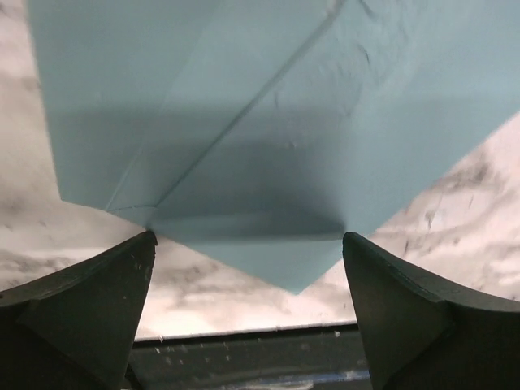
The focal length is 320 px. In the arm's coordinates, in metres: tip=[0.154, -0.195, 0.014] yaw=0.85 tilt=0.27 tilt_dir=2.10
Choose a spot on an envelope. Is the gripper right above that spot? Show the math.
Envelope: at (253, 130)
Where the gripper would land: (247, 231)
Error right in the picture ≈ 0.004 m
Error up in the picture ≈ 0.053 m
Picture right, in the arm's axes = (cos(yaw), sin(yaw)) = (cos(0.85), sin(0.85)) = (0.660, 0.751)
Picture up, in the arm's axes = (-sin(yaw), cos(yaw)) = (-0.751, 0.660)
Move = error right × picture right + error up × picture up = 0.004 × (0.660, 0.751) + 0.053 × (-0.751, 0.660) = (-0.037, 0.038) m
New position = tip + move = (0.154, -0.195) + (-0.037, 0.038) = (0.117, -0.157) m
Length of the move = √((-0.037)² + 0.038²) = 0.053 m
Lined up (within 0.02 m)? 0.053 ≥ 0.02, so no
